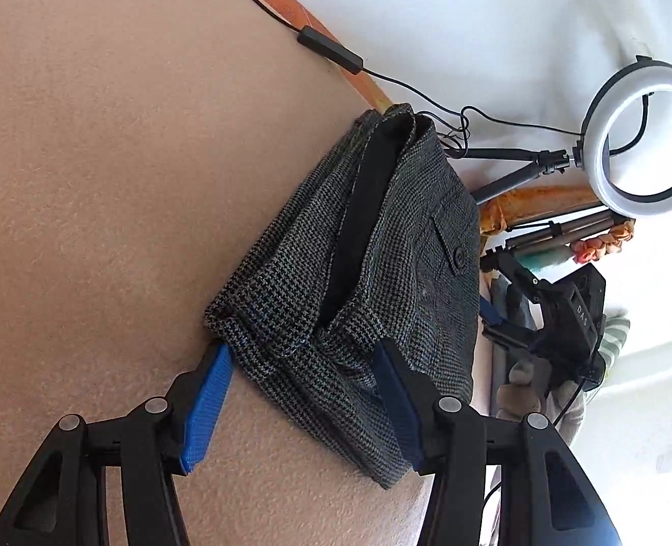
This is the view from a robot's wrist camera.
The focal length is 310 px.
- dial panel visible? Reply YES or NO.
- NO
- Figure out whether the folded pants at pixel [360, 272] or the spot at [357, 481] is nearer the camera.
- the folded pants at pixel [360, 272]
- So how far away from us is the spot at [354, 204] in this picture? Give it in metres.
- 0.161 meters
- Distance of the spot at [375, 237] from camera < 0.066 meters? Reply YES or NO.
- NO
